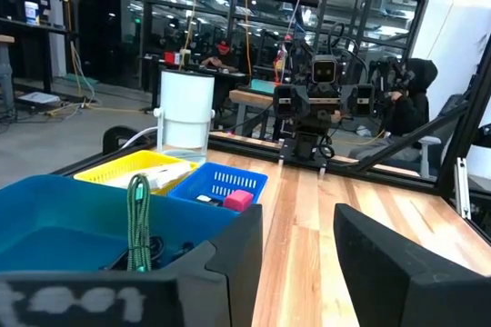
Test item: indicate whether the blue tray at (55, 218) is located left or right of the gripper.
left

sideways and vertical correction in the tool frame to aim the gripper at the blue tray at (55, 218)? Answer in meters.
0.287 to the left; 0.132 down

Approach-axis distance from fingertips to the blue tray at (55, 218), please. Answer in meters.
0.226

